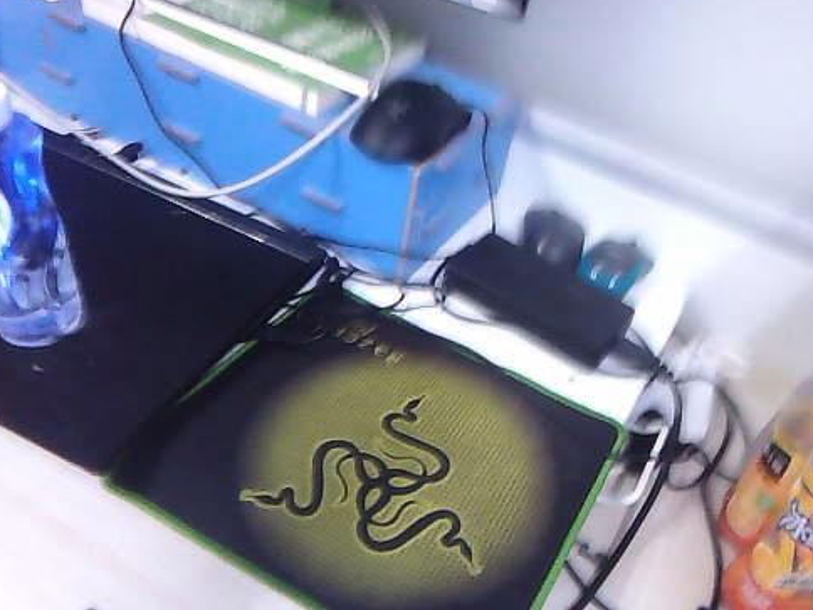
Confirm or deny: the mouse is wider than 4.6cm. Yes.
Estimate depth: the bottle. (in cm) 44.6
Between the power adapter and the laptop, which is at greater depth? power adapter
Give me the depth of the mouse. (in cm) 61.8
